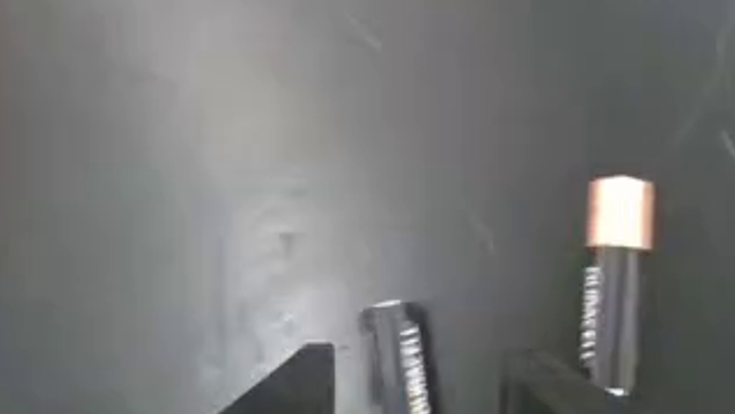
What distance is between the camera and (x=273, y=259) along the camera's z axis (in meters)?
0.205

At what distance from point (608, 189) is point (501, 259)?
3.1 centimetres

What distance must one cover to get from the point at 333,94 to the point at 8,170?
109mm

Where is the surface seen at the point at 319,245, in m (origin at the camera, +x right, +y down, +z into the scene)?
(-0.013, 0.011, 0.202)

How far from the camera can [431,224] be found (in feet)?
0.642

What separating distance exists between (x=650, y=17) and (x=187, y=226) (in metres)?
0.135

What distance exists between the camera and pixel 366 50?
8.38 inches

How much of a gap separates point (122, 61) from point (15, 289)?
7.8cm

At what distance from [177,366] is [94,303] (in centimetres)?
3.4

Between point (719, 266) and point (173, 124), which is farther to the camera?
point (173, 124)

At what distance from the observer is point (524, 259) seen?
0.187m

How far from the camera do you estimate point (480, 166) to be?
19.6cm

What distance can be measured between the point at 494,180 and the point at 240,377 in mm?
85

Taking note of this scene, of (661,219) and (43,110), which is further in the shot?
(43,110)

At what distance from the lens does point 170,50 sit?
0.230 meters

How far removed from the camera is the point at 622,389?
168 millimetres

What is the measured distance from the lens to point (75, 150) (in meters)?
0.232

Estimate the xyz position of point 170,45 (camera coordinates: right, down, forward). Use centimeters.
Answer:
(-6.0, -4.9, 23.0)

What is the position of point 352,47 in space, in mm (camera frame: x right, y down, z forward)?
(-5, -44, 214)

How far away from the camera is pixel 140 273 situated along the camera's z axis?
21.7cm
